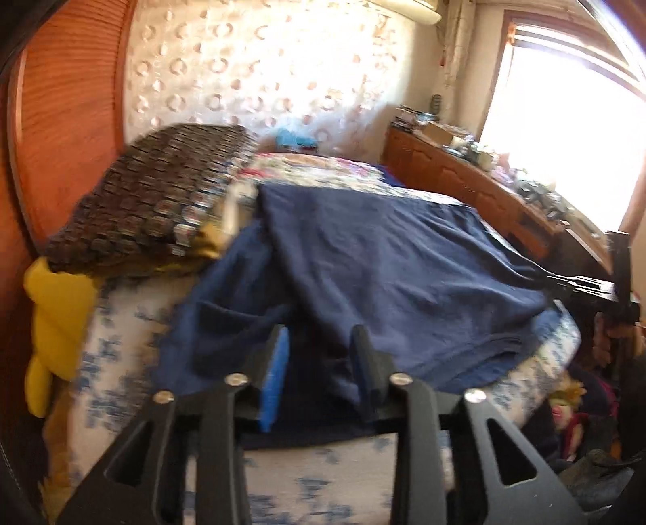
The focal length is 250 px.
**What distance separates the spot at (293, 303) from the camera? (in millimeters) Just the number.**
203

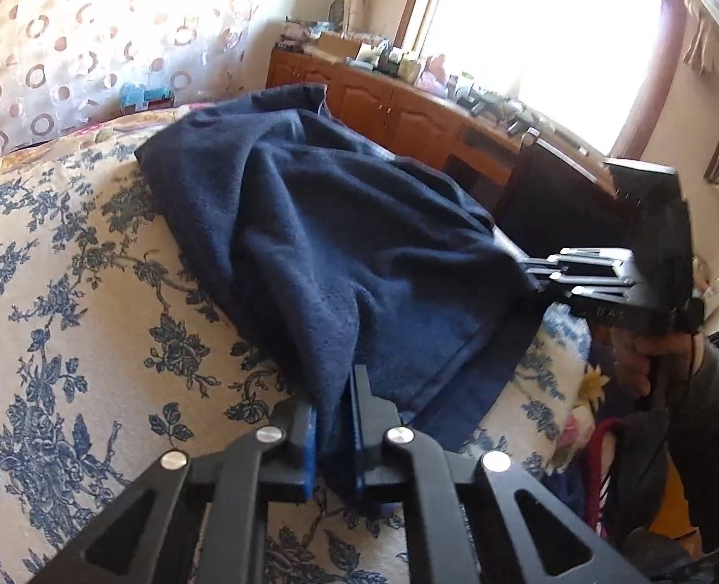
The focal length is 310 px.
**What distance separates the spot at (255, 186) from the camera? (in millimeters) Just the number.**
165

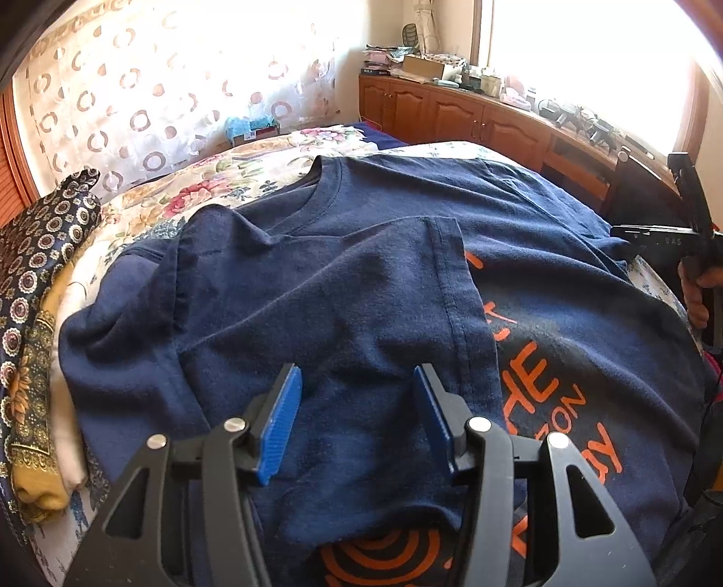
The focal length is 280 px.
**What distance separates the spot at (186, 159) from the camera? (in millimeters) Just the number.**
1415

